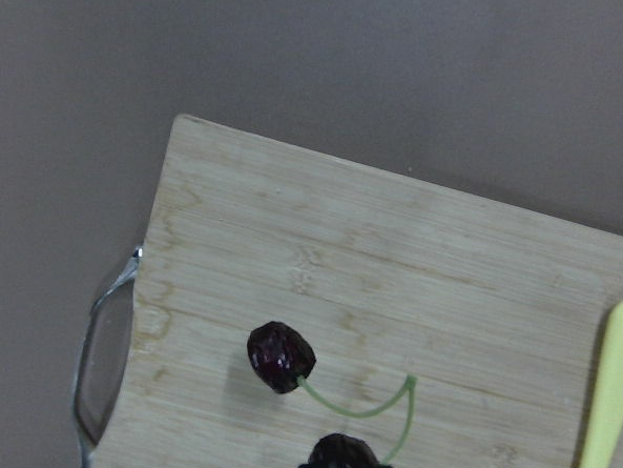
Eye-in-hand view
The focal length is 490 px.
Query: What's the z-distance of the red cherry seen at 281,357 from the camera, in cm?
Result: Maybe 19.0 centimetres.
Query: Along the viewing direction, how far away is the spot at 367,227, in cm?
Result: Approximately 21.9 centimetres.
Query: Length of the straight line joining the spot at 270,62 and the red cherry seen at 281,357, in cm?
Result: About 13.3 centimetres, straight-line.
